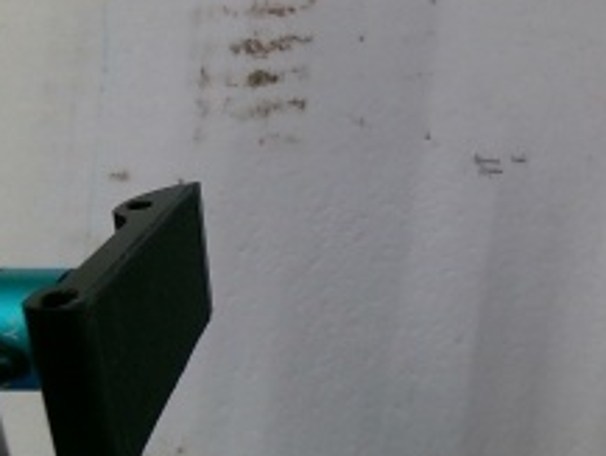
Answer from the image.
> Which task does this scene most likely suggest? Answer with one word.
Cleaning
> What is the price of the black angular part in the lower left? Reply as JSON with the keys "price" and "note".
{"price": null, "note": "The price can't be told from the photo."}
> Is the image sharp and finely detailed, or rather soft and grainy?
The image is rather soft and grainy.
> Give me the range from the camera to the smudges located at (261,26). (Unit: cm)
Around 20.6 cm
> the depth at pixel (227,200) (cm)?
Around 20.7 cm
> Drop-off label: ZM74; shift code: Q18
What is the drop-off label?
The drop-off label is ZM74.
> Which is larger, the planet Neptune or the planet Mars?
Neptune is larger than Mars.
